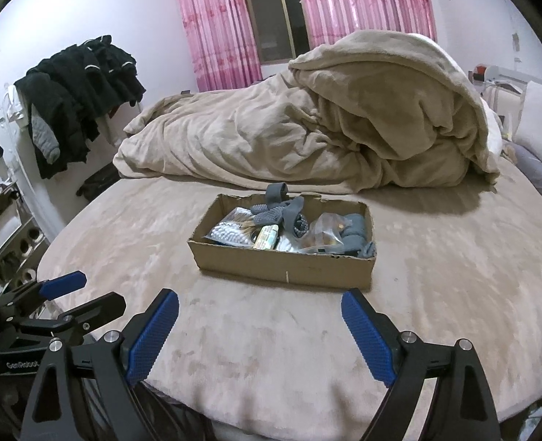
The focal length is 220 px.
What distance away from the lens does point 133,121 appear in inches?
28.50

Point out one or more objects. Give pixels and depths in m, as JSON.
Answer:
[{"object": "small yellow-green pack", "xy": [267, 237], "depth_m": 0.314}, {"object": "shallow cardboard box", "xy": [285, 263], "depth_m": 0.275}, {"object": "crumpled beige duvet", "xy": [318, 123], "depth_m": 0.461}]

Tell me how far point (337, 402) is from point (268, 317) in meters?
0.14

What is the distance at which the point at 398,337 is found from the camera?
70mm

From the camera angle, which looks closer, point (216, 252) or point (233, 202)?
point (216, 252)

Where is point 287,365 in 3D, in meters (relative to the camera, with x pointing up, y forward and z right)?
(-0.165, 0.219, 0.021)

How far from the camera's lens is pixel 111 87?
1.15 meters

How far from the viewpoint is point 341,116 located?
402 millimetres

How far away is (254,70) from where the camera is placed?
2309 mm

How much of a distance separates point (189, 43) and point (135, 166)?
8.842 feet

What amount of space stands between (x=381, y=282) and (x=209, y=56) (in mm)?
3101

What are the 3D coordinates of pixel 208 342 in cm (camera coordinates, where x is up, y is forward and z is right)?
(-15.5, 24.8, -7.8)

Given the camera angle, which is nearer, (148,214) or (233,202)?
(233,202)

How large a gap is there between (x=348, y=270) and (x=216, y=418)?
0.811 feet

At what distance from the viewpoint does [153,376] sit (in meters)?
0.21

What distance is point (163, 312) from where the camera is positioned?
92 millimetres

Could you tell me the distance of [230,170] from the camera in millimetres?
536

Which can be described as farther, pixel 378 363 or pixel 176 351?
pixel 176 351
